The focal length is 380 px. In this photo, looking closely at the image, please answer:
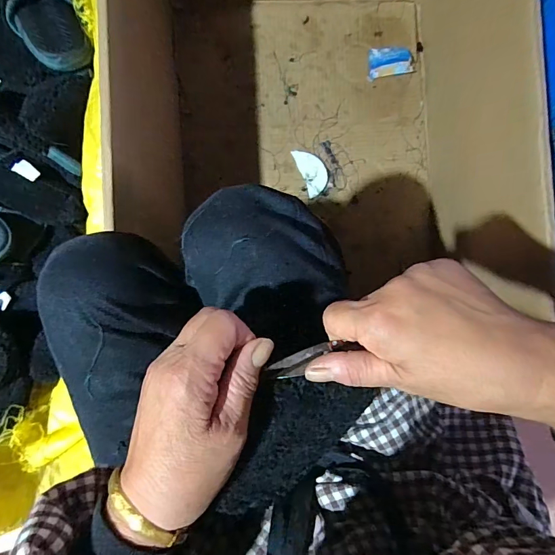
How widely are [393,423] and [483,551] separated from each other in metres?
0.10

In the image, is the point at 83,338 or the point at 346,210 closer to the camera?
the point at 83,338

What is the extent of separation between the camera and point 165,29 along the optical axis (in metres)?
0.68

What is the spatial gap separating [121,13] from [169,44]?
0.26m

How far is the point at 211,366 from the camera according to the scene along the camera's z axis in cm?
20.7

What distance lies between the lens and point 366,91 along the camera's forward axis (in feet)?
2.38

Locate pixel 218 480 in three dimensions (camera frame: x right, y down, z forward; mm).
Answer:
(-31, 106, 200)

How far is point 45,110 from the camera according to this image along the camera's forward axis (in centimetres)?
47.6

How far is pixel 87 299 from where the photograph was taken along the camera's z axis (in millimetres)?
273

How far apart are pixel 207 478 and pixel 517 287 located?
1.441 ft

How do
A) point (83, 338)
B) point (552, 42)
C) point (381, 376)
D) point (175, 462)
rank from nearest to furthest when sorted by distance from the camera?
point (175, 462)
point (381, 376)
point (83, 338)
point (552, 42)

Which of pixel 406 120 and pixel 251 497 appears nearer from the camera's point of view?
pixel 251 497

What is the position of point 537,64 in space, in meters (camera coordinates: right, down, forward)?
(0.290, -0.238, 0.430)

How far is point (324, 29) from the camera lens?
2.376 feet

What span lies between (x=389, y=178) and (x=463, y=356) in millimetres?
588

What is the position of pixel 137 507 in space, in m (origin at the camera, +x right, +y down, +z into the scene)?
(-0.070, 0.116, 0.192)

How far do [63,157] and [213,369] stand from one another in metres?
0.50

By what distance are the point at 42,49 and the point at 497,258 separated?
0.65 m

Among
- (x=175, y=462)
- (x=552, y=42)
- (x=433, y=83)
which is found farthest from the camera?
(x=433, y=83)

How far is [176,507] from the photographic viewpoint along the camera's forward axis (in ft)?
0.63

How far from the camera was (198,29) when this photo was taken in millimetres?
706

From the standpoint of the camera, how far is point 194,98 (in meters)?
0.71

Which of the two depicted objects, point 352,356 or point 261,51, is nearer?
point 352,356
